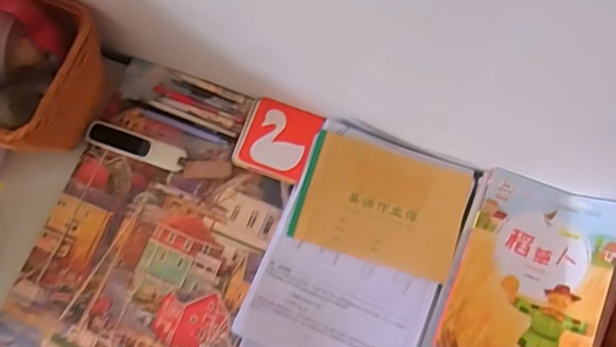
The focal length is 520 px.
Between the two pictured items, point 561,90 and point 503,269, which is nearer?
point 503,269

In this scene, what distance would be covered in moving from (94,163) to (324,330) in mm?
412

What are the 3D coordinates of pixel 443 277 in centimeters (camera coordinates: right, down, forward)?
(17.0, 13.0, 64.7)

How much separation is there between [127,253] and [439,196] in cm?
43.4

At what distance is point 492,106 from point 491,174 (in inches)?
11.63

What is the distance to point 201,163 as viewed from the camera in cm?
74.5

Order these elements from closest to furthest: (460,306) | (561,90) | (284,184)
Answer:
(460,306) < (284,184) < (561,90)

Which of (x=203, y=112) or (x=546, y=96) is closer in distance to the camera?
(x=203, y=112)

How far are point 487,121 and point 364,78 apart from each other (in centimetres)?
23.4

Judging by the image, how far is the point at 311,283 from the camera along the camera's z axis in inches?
25.95

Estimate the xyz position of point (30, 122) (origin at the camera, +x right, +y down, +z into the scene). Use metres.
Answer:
(-0.338, -0.062, 0.629)

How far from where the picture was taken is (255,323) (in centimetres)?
63.7

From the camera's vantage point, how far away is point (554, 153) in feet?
2.868

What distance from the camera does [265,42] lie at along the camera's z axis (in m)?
0.886

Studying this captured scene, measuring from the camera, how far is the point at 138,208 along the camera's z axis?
0.738m

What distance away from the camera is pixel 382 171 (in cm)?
68.0

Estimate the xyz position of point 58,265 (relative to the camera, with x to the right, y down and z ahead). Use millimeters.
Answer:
(-349, 129, 722)

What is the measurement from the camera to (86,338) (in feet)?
2.272

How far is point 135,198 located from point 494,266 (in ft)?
1.624

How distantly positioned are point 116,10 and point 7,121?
21.4cm

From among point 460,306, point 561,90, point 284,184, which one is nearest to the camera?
point 460,306

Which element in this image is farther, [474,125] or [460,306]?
[474,125]

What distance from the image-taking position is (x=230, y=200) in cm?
73.4
